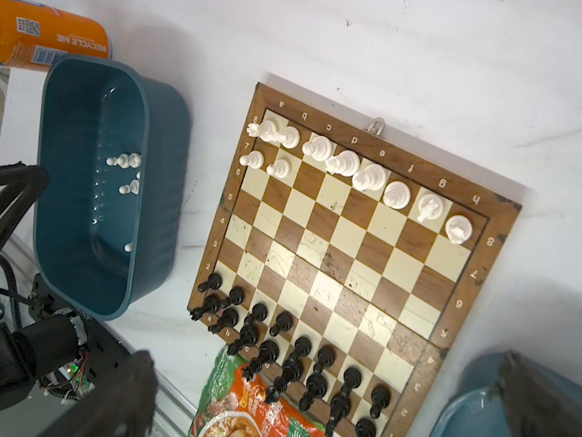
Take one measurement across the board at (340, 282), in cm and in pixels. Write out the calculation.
Physical size ≈ 23.9 cm
Edges: (213, 220), (454, 338)
Apparent size = √((454 - 213)² + (338 - 220)²) = 268 px
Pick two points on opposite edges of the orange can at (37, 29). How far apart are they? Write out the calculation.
Physical size ≈ 6.2 cm
Edges: (26, 68), (44, 6)
Apparent size = √((44 - 26)² + (68 - 6)²) = 65 px
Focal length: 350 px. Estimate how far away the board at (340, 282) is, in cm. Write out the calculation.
Distance = focal length × physical size / apparent size = 350 × 23.9 / 268 = 31.2 cm
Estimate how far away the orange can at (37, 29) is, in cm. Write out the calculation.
Distance = focal length × physical size / apparent size = 350 × 6.2 / 65 = 33.4 cm
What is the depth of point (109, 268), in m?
0.43
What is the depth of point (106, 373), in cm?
45.3
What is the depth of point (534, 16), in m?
0.25
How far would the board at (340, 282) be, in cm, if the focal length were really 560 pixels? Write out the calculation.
Distance = focal length × physical size / apparent size = 560 × 23.9 / 268 = 49.9 cm
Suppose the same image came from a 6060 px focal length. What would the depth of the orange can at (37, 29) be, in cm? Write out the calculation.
Distance = focal length × physical size / apparent size = 6060 × 6.2 / 65 = 578.0 cm
